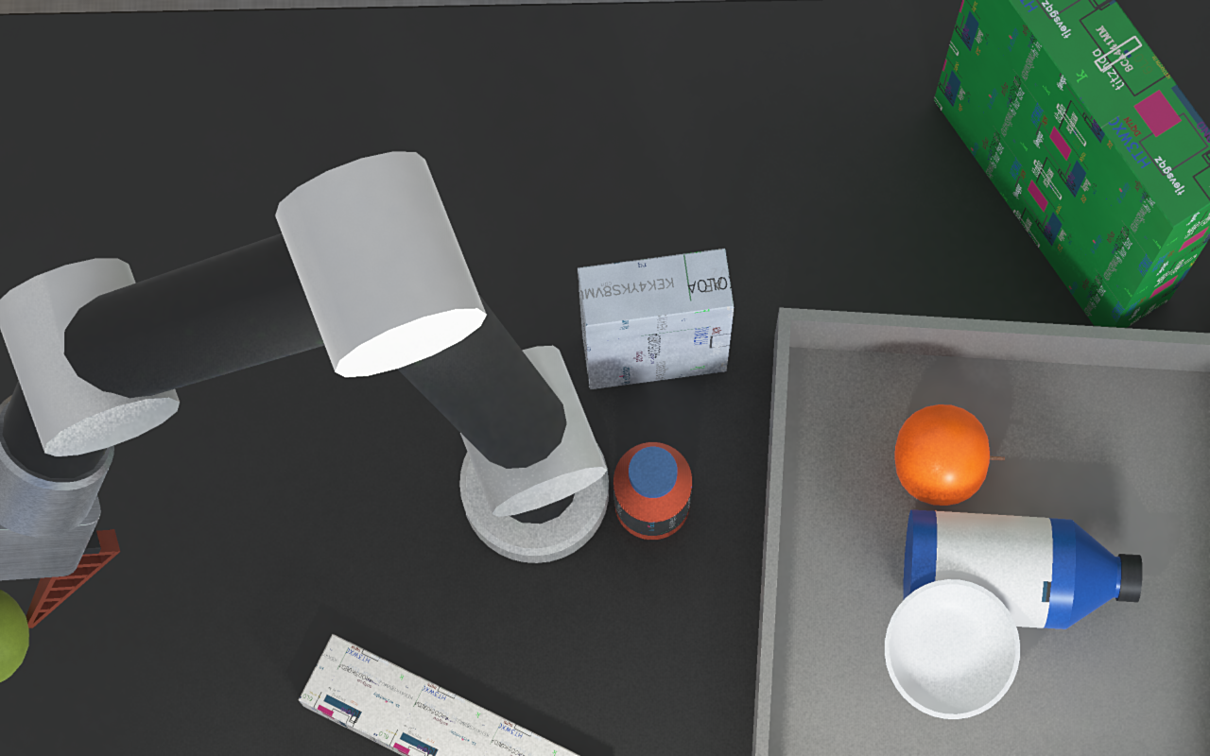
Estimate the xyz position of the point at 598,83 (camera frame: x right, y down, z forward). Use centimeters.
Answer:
(-0.4, -19.7, 214.1)

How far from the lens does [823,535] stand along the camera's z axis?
206.8cm

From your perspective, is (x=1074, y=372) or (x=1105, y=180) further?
(x=1074, y=372)

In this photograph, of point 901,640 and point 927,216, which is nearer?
point 901,640

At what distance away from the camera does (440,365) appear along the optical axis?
1.55 m

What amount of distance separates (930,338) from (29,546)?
62.0 cm

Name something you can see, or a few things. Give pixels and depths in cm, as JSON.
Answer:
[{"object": "bowl", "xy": [952, 649], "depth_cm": 199.7}]

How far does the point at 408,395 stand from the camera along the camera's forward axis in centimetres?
209.5

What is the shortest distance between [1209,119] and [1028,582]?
358 mm

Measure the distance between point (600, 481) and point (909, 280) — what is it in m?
0.25

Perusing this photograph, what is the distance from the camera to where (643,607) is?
6.764ft

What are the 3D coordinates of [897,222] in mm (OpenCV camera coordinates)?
(193, -103, 2118)

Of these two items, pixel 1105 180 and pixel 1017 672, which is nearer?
pixel 1105 180

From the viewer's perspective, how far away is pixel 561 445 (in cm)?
186.2

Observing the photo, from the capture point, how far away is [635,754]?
2040 mm

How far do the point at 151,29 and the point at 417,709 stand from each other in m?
0.50

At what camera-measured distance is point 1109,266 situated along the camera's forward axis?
198.9 cm

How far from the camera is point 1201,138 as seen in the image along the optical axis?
72.49 inches
